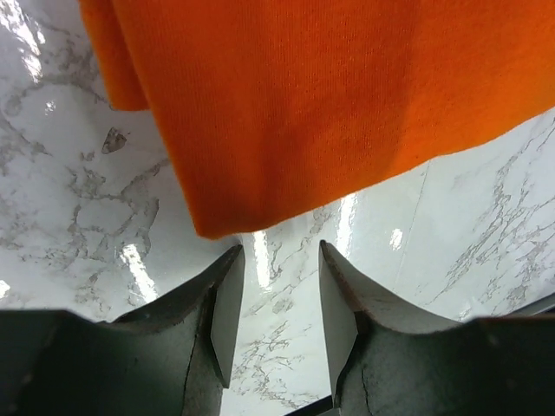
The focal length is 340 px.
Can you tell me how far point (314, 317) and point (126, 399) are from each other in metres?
0.175

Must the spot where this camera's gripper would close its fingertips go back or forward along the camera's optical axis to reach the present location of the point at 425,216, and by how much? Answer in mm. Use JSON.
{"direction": "forward", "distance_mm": 40}

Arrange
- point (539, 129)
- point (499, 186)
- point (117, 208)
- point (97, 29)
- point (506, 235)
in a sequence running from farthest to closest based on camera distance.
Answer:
point (506, 235), point (499, 186), point (539, 129), point (117, 208), point (97, 29)

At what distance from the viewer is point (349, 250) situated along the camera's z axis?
0.182 metres

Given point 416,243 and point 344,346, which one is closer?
point 344,346

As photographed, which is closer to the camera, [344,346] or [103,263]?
[344,346]

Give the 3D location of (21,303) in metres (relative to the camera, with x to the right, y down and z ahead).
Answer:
(-0.097, 0.035, 0.124)

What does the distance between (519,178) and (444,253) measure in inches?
2.50

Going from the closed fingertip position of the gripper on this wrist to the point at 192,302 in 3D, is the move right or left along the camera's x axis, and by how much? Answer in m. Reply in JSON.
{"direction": "left", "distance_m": 0.020}

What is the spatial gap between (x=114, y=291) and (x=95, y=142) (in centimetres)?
6.7

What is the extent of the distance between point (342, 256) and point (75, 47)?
101 millimetres

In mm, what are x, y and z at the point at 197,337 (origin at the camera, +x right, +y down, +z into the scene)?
(-18, 27, 71)

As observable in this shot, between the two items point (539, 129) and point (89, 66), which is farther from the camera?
point (539, 129)

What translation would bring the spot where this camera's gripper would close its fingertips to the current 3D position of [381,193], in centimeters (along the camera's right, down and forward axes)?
(4.9, -2.6, 1.4)

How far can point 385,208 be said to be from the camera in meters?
0.171

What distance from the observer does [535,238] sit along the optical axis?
10.58 inches

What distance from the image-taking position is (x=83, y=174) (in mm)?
104

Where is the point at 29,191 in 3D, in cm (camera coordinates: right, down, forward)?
(-7.6, -0.6, 10.1)

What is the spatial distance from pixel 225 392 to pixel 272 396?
0.185 m

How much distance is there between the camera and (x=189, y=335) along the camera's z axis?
0.215ft

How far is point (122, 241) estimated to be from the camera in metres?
0.125

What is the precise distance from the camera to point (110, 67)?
0.083 metres

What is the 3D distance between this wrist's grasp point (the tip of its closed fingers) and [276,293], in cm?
4.1

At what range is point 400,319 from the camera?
70 mm

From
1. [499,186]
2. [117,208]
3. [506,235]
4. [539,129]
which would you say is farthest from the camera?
[506,235]

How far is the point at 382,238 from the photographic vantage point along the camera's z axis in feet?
0.613
